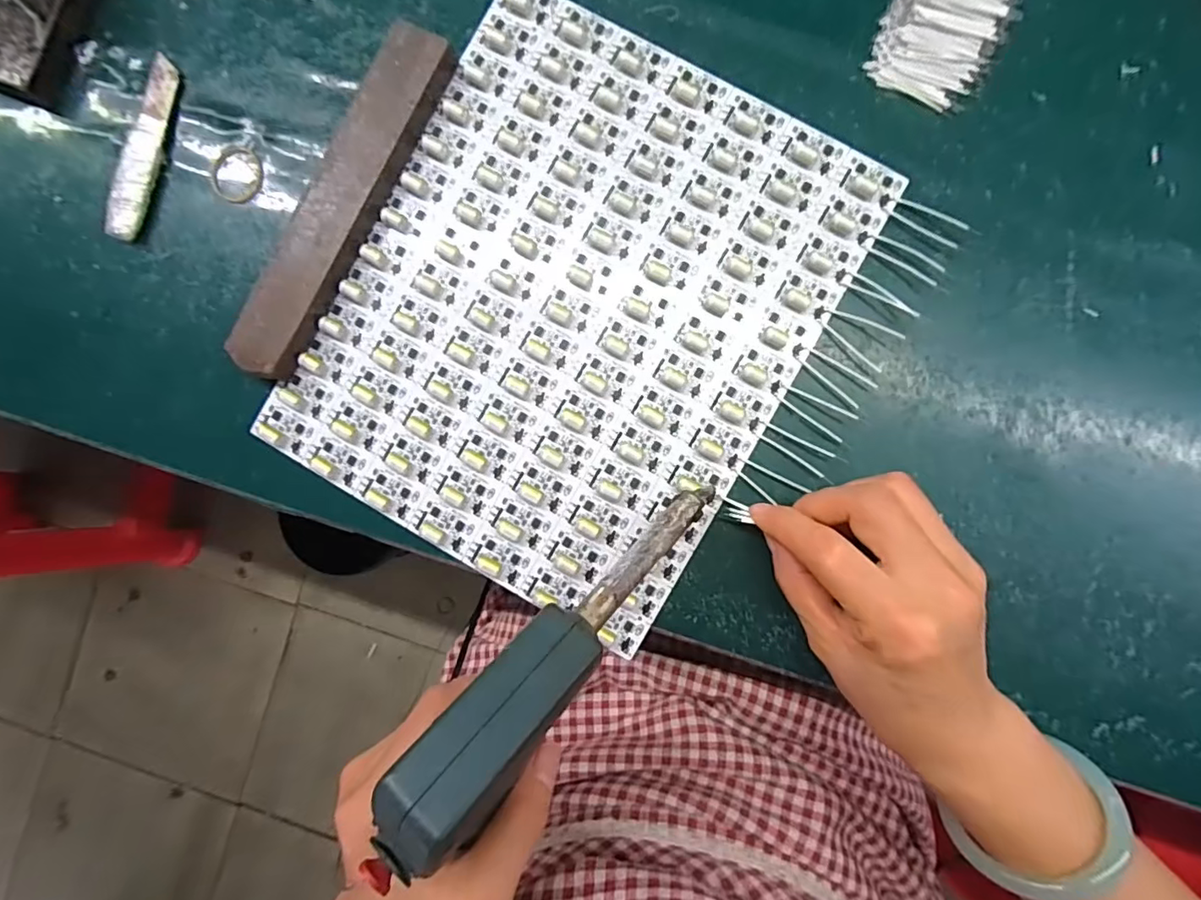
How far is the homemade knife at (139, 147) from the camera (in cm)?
31.0
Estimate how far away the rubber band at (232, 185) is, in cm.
30.7
